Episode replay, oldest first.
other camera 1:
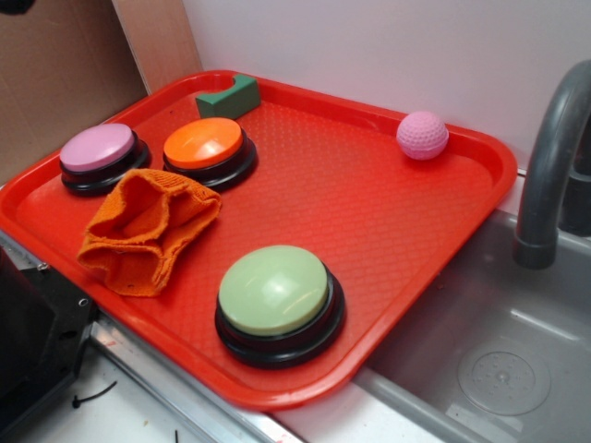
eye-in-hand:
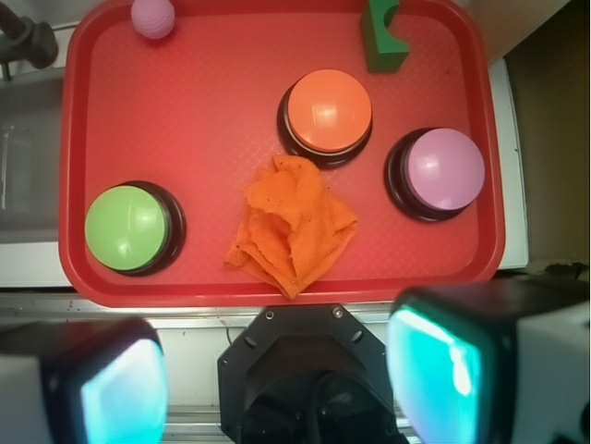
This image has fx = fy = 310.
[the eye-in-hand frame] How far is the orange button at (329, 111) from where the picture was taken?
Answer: The depth is 9.8 inches.
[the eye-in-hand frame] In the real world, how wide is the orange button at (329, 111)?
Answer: Roughly 2.8 inches.
